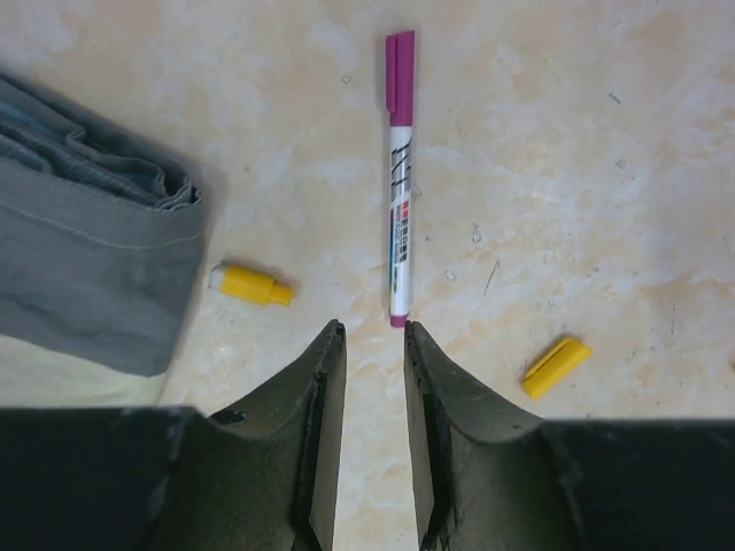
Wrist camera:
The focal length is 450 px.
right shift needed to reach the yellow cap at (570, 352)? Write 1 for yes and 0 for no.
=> 1
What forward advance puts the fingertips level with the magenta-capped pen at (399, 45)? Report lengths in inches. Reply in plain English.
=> The forward distance from the fingertips along the gripper's pointing direction to the magenta-capped pen at (399, 45) is 4.8 in.
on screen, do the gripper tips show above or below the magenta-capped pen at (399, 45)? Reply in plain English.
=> In the photo, the gripper tips are below the magenta-capped pen at (399, 45).
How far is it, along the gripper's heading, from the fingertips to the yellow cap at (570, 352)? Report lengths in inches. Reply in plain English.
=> In the gripper's forward direction, the gap from the tips to the yellow cap at (570, 352) measures 1.7 in.
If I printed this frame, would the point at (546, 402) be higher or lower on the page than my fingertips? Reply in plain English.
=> In the frame, the point at (546, 402) appears lower than the fingertips.
